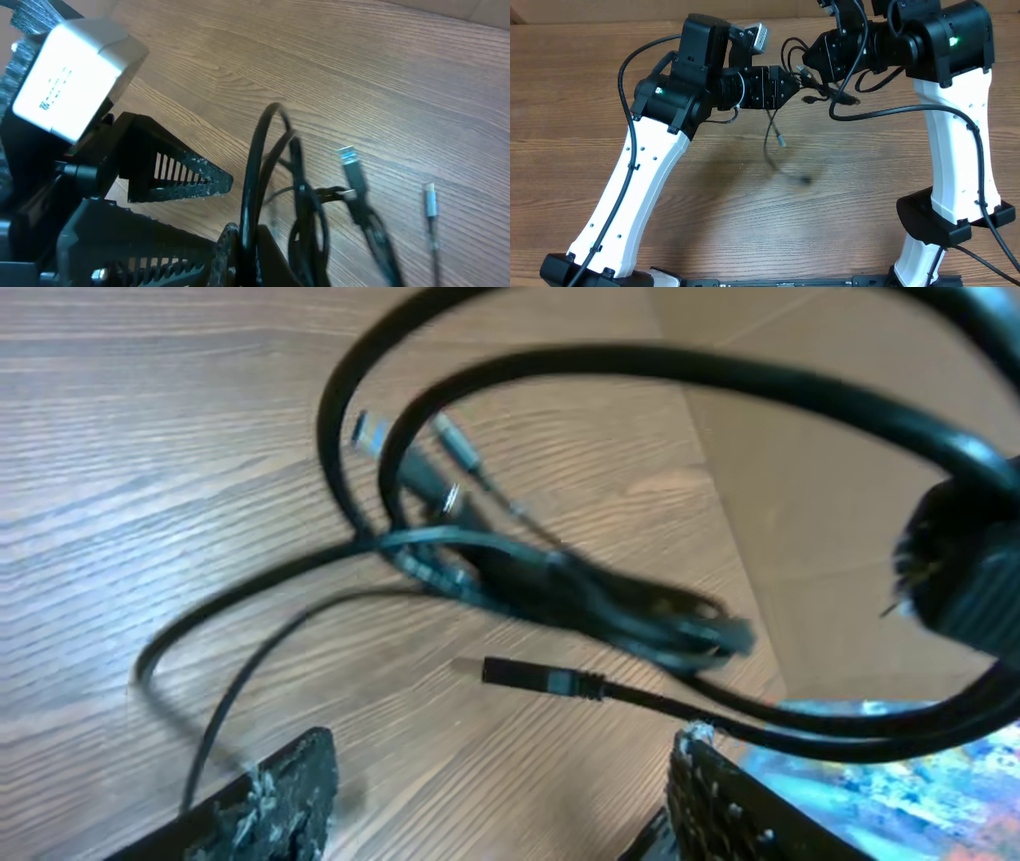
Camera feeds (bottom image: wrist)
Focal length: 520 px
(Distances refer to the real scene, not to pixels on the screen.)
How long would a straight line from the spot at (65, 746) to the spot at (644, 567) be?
about 59.2 cm

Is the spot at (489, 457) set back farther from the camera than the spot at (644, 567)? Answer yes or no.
no

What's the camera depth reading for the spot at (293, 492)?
about 40.4 cm

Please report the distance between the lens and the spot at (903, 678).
about 76.5 cm

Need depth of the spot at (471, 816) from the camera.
about 45.0 cm

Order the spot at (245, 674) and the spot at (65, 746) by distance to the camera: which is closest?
the spot at (65, 746)

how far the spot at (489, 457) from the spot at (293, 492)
about 21.1 cm

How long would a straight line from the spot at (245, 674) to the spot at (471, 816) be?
about 22.4 cm

